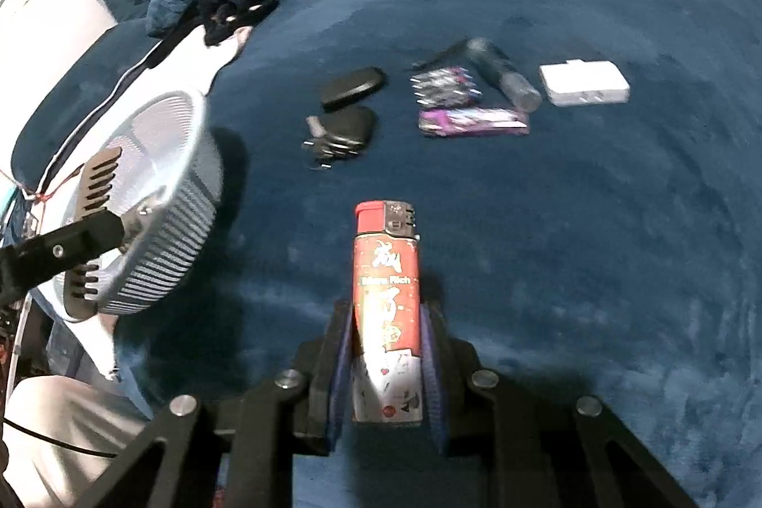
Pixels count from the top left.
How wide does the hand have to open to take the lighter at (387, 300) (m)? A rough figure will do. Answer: 0.02 m
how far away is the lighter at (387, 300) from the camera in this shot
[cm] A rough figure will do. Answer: Looks like 12 cm.
